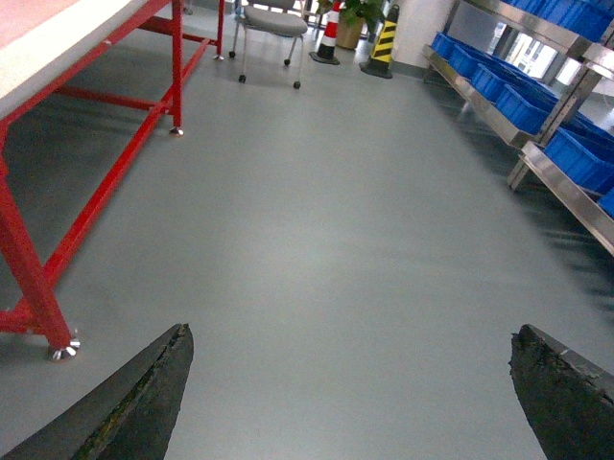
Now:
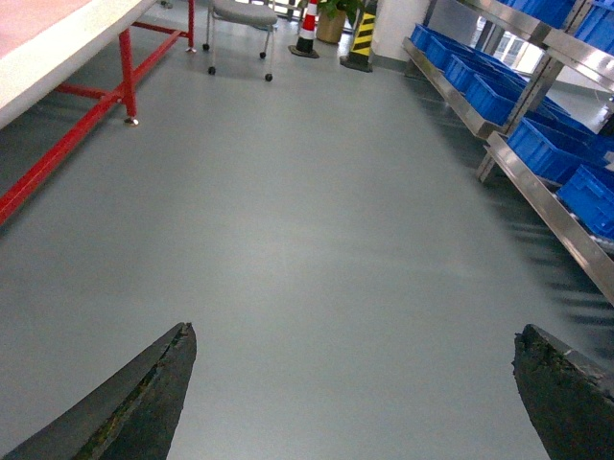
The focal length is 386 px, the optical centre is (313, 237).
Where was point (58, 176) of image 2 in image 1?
[118, 187]
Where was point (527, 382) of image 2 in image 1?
on the gripper
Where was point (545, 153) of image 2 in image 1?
[587, 164]
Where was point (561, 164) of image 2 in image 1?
[602, 174]
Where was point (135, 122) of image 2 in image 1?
[180, 132]
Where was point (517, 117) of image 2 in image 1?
[551, 127]
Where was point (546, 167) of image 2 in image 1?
[587, 177]
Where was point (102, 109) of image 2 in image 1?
[153, 121]
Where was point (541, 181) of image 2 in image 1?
[583, 191]
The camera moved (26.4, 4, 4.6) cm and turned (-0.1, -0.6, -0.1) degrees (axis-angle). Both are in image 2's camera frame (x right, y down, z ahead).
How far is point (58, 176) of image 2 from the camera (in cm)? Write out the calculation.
In image 1: (118, 187)
Lens distortion: small
With the camera's turn undone = (118, 187) rotated by (0.1, 0.6, 0.1) degrees = (123, 186)
Shift in x = 123 - 58 = 65 px
Pixels from centre = 123 - 313 = -190 px
Depth = (focal length × move right - pixels from centre × move ahead) / shift = (386 × 26.4 - (-190) × 4.6) / 65 = (10190.4 - (-874)) / 65 = 11064.4 / 65 = 170.2 cm
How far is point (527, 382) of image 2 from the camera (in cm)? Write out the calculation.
In image 1: it moves with the camera, so can't triangulate
Estimated depth ≈ 9.1 cm
